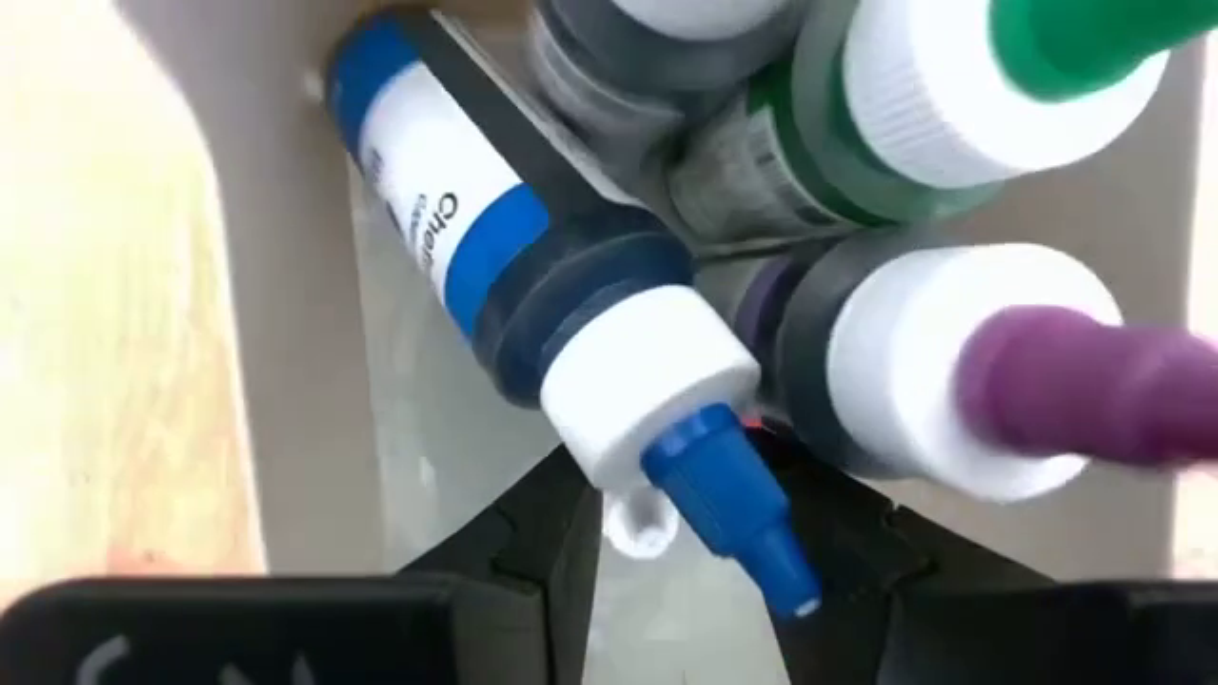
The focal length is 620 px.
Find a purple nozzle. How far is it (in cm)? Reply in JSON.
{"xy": [990, 370], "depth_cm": 6.2}
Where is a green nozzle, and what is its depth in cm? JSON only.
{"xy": [1078, 35], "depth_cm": 5.6}
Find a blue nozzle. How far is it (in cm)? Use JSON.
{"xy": [720, 484], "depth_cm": 7.4}
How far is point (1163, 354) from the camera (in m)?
0.050
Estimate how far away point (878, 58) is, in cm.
6.9
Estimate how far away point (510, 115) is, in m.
0.098
